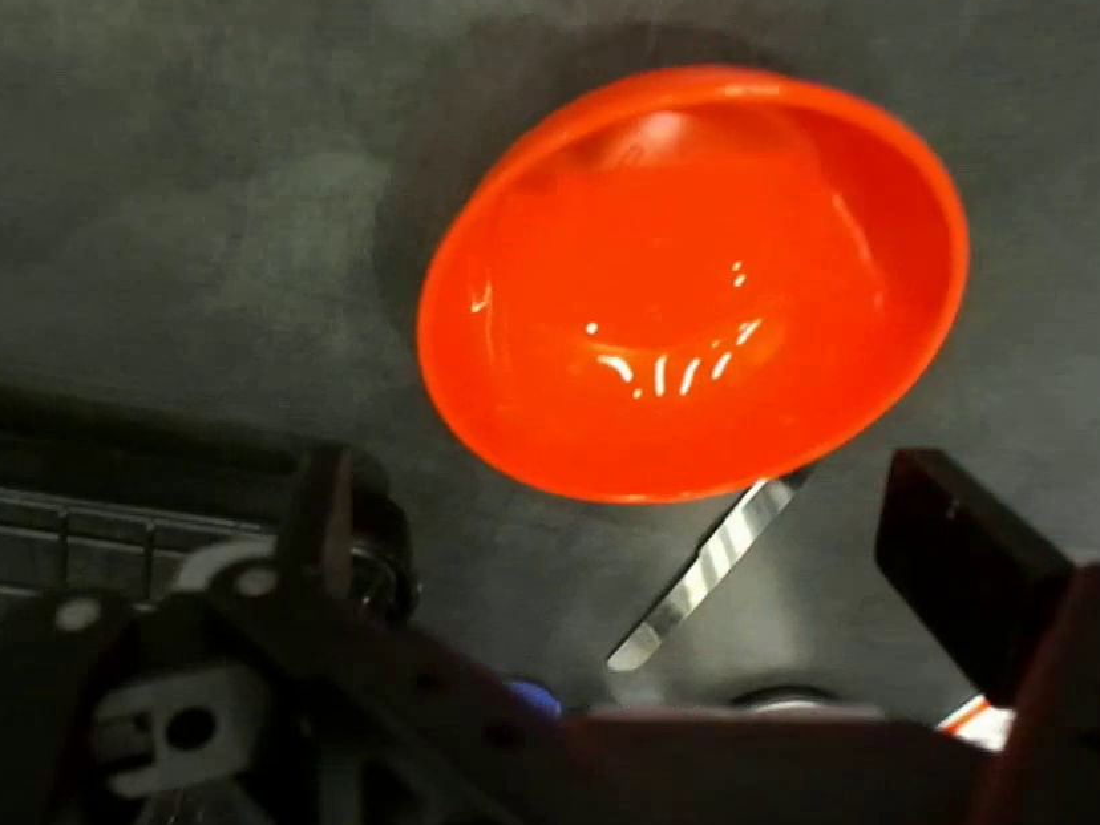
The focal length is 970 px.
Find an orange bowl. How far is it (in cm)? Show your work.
Location: (692, 290)
Edge pixels: (423, 285), (963, 285)
Apparent size = 963 - 423 = 540 px
Actual size: about 14.6 cm
Depth = focal length * actual size / apparent size = 970 * 14.6 / 540 = 26.2 cm
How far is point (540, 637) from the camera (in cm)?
42.8
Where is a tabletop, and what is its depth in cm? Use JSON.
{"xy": [121, 178], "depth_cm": 27.1}
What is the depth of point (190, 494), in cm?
29.9
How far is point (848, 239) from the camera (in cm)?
27.8
